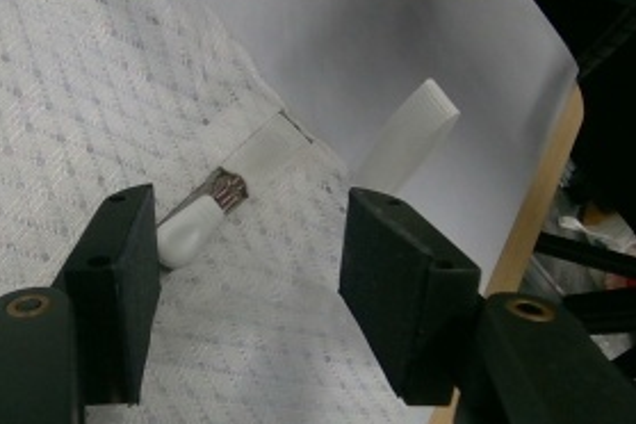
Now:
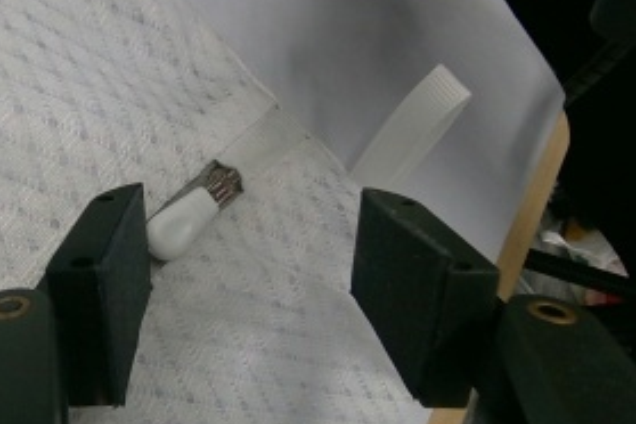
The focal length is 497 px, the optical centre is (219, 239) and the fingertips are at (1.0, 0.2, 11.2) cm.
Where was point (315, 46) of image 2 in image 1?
[325, 44]
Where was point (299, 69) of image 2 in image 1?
[311, 68]
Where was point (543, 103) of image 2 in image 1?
[558, 76]
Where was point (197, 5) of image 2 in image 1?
[209, 5]
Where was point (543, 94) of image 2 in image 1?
[558, 67]
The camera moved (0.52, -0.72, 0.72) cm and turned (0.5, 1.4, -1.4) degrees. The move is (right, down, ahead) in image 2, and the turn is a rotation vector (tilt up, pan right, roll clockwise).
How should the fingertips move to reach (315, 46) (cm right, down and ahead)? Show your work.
Same point in image 1: (325, 44)
Lens distortion: small
With the camera's turn undone = (325, 44) rotated by (-0.5, -1.4, 1.4) degrees = (317, 52)
Shift in y = 52 − 46 = 6 px, too small to triangulate
Estimated depth ≈ 16.6 cm
Right of the camera = (x − centre x) × depth / focal length = (315 − 219) × 16.6 / 497 = 3.2 cm
Down from the camera = (y − centre y) × depth / focal length = (46 − 239) × 16.6 / 497 = -6.4 cm
From the fingertips = (right, down, depth) − fingertips = (3.2, -6.4, 16.6) − (1.0, 0.2, 11.2) = (2.2, -6.6, 5.4) cm
Between the fingers? no
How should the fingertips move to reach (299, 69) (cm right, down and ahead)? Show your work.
Same point in image 1: (311, 68)
Lens distortion: too large to triangulate
Estimated depth ≈ 16.1 cm
Right of the camera = (x − centre x) × depth / focal length = (299 − 219) × 16.1 / 497 = 2.6 cm
Down from the camera = (y − centre y) × depth / focal length = (69 − 239) × 16.1 / 497 = -5.5 cm
From the fingertips = (right, down, depth) − fingertips = (2.6, -5.5, 16.1) − (1.0, 0.2, 11.2) = (1.6, -5.7, 4.9) cm
Between the fingers? no
